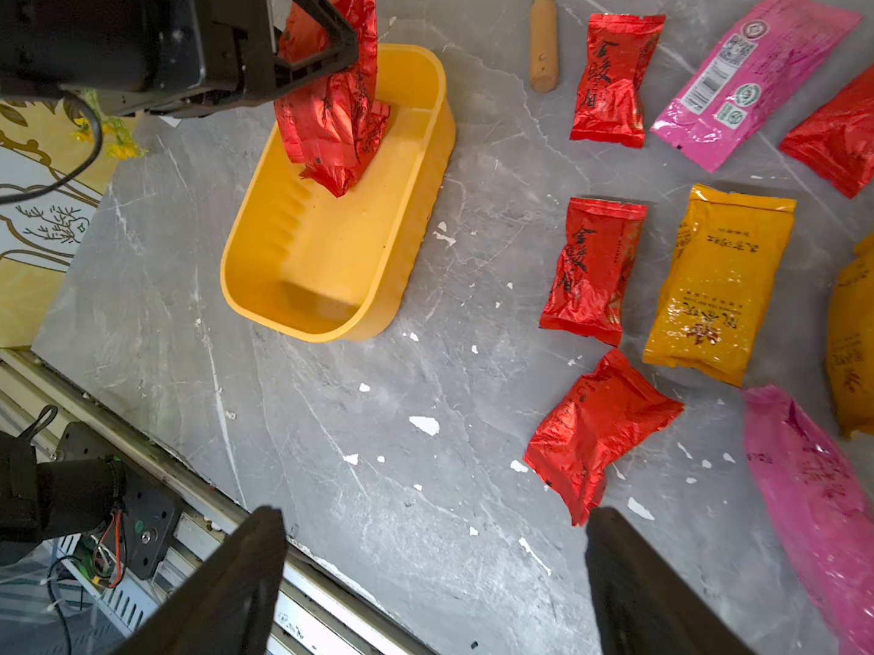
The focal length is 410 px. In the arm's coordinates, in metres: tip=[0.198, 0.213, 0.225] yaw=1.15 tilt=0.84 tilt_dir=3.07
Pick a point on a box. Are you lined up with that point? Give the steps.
Box: at (336, 280)
Going straight down, the gripper lands at: (538, 469)
Gap right in the picture ≈ -0.174 m
Gap up in the picture ≈ 0.150 m
Picture right, in the arm's axes = (cos(yaw), sin(yaw)) = (cos(1.15), sin(1.15)) = (0.408, 0.913)
Picture up, in the arm's axes = (-sin(yaw), cos(yaw)) = (-0.913, 0.408)
Move = gap right × picture right + gap up × picture up = -0.174 × (0.408, 0.913) + 0.150 × (-0.913, 0.408) = (-0.208, -0.098) m
Goal = tip + move = (0.198, 0.213) + (-0.208, -0.098) = (-0.010, 0.115) m
Length of the move = √((-0.208)² + (-0.098)²) = 0.230 m
Lined up (within 0.02 m)? 0.230 ≥ 0.02, so no
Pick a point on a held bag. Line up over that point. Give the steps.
Held bag: at (336, 109)
Going straight down, the gripper lands at: (538, 469)
Gap right in the picture ≈ -0.077 m
Gap up in the picture ≈ 0.180 m
Picture right, in the arm's axes = (cos(yaw), sin(yaw)) = (cos(1.15), sin(1.15)) = (0.408, 0.913)
Picture up, in the arm's axes = (-sin(yaw), cos(yaw)) = (-0.913, 0.408)
Move = gap right × picture right + gap up × picture up = -0.077 × (0.408, 0.913) + 0.180 × (-0.913, 0.408) = (-0.196, 0.003) m
Goal = tip + move = (0.198, 0.213) + (-0.196, 0.003) = (0.002, 0.216) m
Length of the move = √((-0.196)² + 0.003²) = 0.196 m
Lined up already (within 0.02 m)? 0.196 ≥ 0.02, so no
